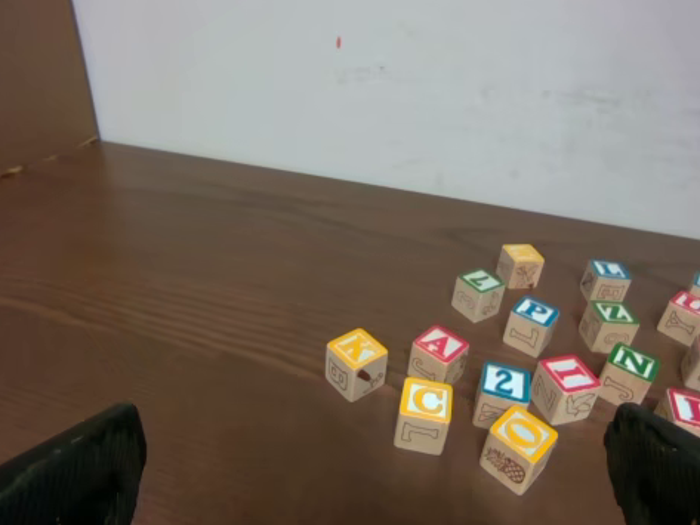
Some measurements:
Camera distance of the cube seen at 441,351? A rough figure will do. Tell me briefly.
13 in.
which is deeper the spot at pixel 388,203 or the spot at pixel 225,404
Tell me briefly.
The spot at pixel 388,203 is further.
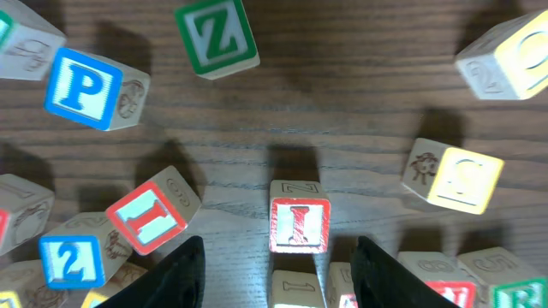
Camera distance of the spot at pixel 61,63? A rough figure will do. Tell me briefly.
5 in.
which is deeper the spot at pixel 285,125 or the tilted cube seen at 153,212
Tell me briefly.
The spot at pixel 285,125 is further.
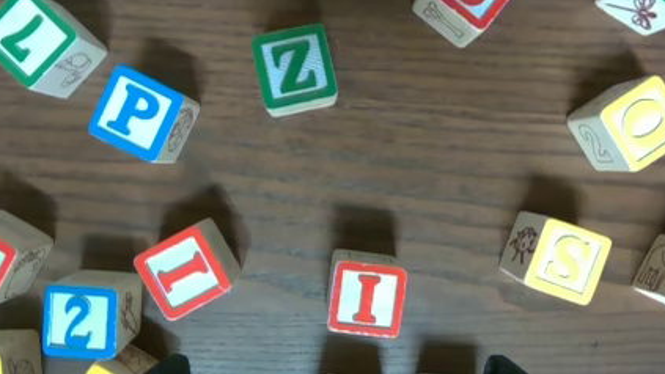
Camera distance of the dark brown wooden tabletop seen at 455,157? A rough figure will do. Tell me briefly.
9 in.
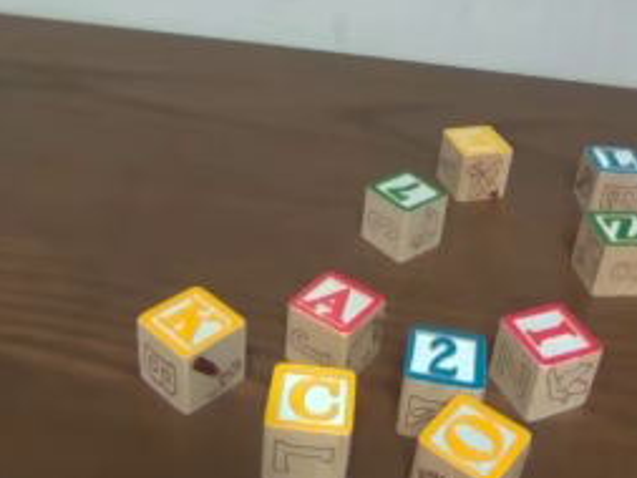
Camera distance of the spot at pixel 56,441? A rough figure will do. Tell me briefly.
12 in.
